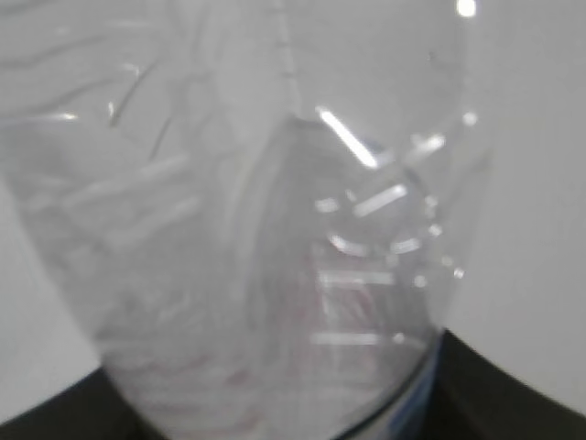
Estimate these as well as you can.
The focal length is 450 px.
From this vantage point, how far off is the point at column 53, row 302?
32.1 centimetres
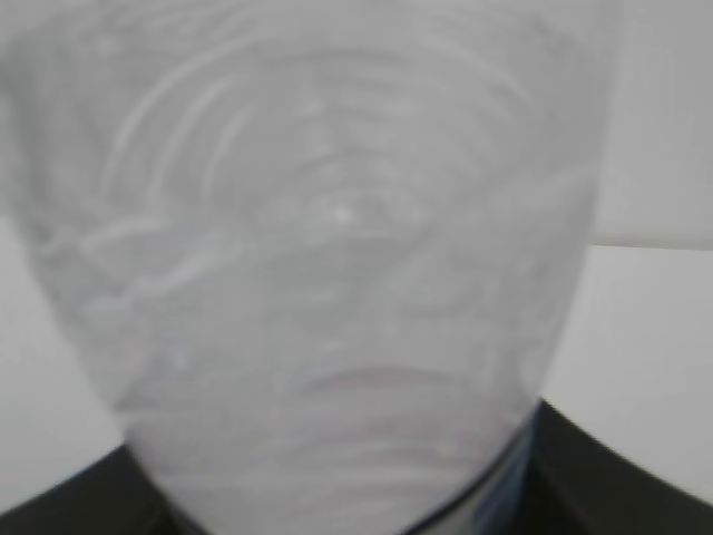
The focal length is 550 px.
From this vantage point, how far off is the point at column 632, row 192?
41.4 centimetres
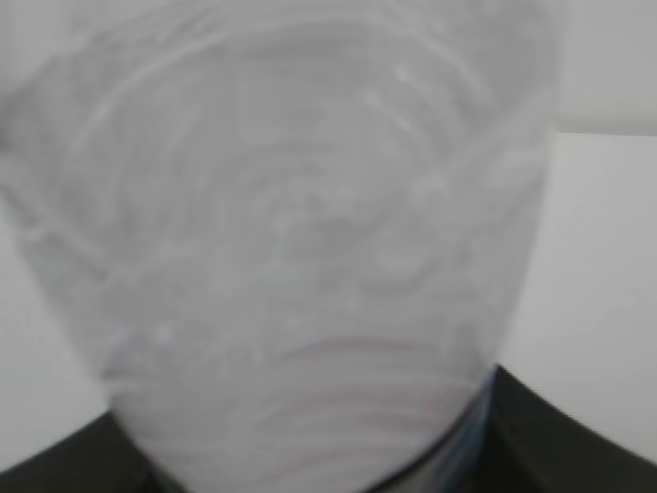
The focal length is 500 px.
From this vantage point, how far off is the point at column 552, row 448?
7.1 centimetres
